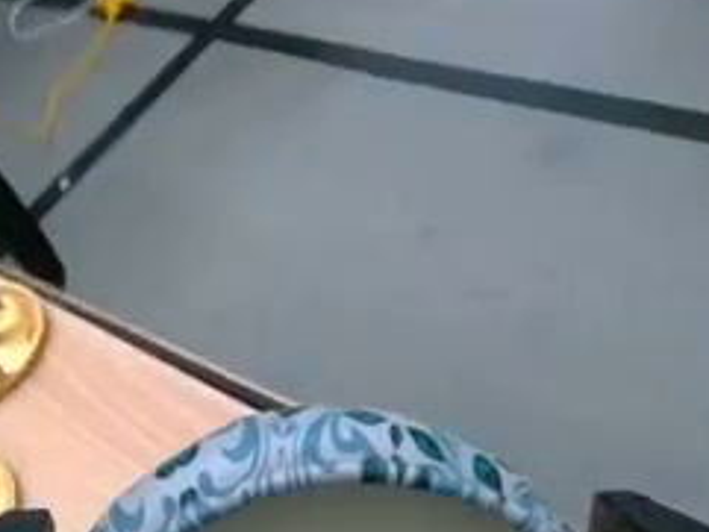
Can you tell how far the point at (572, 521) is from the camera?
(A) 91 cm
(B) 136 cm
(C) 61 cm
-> B
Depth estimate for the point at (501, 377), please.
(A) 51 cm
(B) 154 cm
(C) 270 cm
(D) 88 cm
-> B
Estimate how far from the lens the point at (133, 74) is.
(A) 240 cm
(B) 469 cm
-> A
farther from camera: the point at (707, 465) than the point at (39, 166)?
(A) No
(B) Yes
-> A
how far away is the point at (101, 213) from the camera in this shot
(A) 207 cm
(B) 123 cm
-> A
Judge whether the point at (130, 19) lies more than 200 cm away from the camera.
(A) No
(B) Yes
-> B
